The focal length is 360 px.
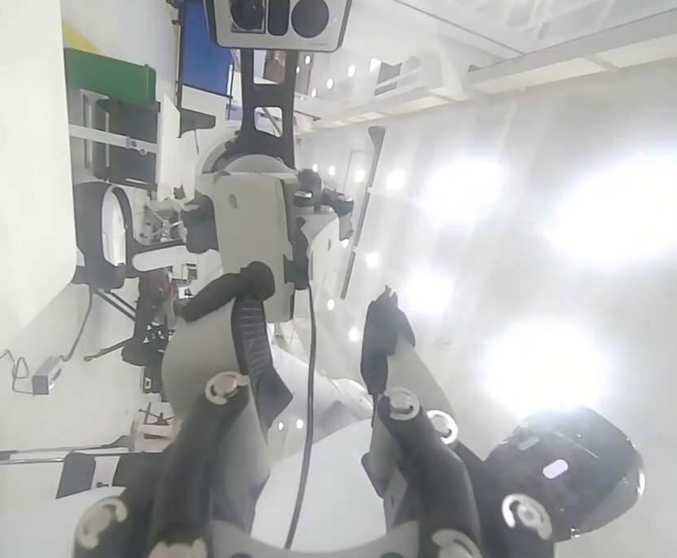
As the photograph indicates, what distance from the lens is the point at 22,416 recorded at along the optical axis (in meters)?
1.864

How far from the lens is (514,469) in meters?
0.541

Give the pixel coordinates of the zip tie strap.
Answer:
(311, 366)

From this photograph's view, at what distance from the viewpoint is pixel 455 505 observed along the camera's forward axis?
0.216 feet

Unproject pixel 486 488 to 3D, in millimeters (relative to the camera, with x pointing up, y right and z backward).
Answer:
(-45, 31, -74)

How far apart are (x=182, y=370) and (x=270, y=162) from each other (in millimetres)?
156

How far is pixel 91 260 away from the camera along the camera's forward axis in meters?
2.274

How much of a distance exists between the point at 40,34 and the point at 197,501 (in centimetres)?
74.2

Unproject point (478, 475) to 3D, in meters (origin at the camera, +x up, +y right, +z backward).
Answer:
(-0.045, 0.031, -0.078)

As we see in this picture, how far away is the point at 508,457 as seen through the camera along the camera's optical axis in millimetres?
560

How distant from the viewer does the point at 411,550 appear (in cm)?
5.8

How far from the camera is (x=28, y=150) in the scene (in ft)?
1.721

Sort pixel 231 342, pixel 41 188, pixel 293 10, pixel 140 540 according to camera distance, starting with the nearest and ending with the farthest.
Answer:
pixel 140 540
pixel 231 342
pixel 293 10
pixel 41 188

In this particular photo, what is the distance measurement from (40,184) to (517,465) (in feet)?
2.809

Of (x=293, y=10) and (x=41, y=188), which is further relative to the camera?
(x=41, y=188)

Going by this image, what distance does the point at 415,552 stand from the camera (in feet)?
0.188

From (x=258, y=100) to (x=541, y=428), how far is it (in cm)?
61.8

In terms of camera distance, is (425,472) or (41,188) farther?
(41,188)
